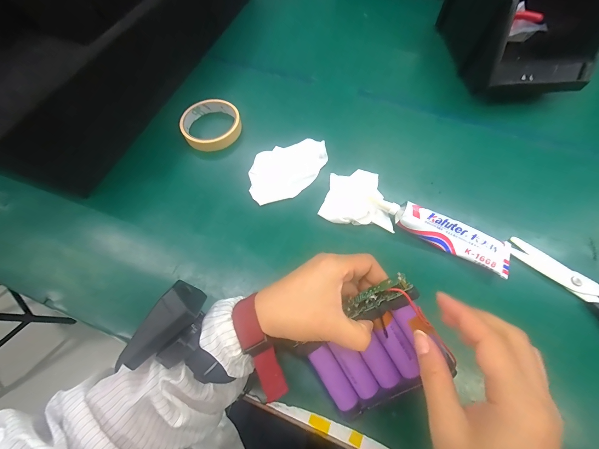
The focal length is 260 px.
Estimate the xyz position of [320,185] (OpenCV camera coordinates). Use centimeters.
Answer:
(3.0, -5.4, 36.1)

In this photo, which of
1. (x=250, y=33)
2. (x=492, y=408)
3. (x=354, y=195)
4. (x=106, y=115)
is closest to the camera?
(x=492, y=408)

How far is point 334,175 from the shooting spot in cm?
36.3

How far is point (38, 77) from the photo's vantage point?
1.565 ft

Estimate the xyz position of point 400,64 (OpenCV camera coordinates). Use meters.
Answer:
(0.185, -0.294, 0.477)

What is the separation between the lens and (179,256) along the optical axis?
31.7 cm

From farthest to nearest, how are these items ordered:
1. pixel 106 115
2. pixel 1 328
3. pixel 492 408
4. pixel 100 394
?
pixel 1 328
pixel 106 115
pixel 100 394
pixel 492 408

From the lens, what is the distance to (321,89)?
44.7 cm

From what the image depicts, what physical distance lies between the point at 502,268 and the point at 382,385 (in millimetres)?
194

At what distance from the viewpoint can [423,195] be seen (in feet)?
1.170

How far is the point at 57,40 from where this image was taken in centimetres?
48.0

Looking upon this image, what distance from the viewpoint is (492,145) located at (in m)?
0.384

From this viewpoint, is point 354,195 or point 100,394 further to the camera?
point 354,195

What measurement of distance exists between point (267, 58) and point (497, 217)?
464mm

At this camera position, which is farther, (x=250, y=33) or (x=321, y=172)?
(x=250, y=33)

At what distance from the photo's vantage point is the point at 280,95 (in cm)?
44.0

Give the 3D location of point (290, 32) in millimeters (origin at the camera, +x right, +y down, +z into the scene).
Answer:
(-18, -392, 530)

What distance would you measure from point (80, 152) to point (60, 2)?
264 millimetres

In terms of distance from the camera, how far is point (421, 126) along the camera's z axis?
406 millimetres

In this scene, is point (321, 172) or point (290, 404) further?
point (321, 172)

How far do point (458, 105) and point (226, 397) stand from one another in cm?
51.9

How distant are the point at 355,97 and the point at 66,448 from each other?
0.524 m

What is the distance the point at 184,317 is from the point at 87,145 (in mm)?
447
